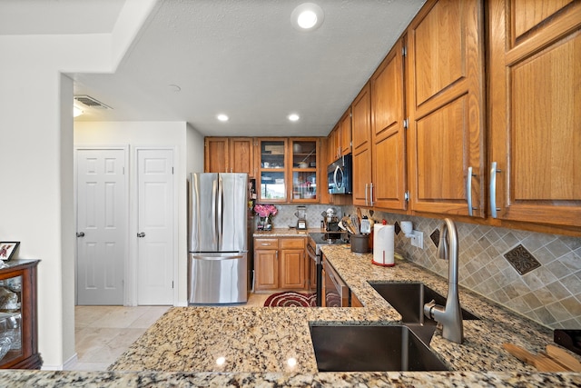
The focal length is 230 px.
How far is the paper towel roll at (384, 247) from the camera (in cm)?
168.1
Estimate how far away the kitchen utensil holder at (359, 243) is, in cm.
209.8
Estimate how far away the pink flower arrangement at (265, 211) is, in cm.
369.4
